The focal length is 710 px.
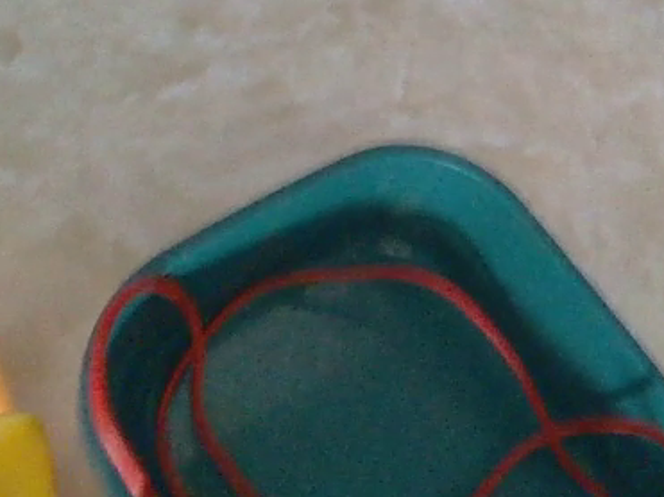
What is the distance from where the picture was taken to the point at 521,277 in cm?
26.6

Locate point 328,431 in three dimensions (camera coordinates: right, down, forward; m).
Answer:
(-0.001, 0.069, 0.271)

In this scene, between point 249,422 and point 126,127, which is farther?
point 126,127

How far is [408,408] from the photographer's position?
11.07 inches

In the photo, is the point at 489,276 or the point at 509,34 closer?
the point at 489,276

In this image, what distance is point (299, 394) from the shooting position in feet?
0.901

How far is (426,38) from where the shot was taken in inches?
14.34

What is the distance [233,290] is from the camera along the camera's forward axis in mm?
268

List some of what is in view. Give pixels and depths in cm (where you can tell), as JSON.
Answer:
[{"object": "red cable", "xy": [532, 397]}, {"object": "teal bin", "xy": [541, 295], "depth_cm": 26.2}]

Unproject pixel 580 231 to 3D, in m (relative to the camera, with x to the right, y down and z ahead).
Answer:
(0.122, -0.008, 0.335)

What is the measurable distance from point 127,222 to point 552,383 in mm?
182

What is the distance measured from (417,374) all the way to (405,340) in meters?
0.015

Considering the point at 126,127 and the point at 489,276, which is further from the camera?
the point at 126,127

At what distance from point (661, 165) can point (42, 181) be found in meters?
0.302

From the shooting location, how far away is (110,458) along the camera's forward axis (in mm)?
196

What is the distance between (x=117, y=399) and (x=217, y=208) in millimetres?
104

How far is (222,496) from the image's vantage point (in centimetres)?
25.6

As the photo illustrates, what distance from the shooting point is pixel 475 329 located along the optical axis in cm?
29.8
